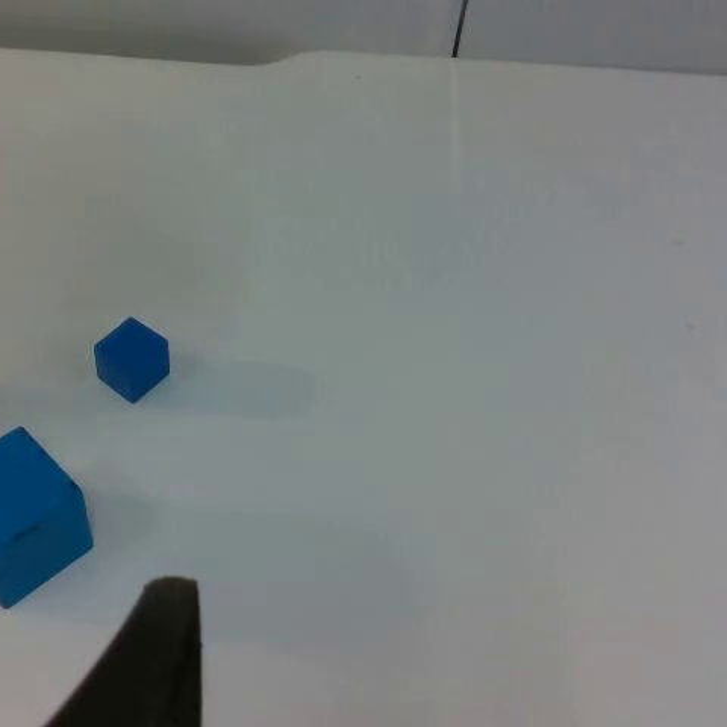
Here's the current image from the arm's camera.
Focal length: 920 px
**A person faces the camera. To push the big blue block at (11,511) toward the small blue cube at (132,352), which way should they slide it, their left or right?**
left

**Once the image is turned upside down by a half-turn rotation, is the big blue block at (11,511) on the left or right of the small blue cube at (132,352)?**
right

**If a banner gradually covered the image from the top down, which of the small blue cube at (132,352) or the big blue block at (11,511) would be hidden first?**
the small blue cube

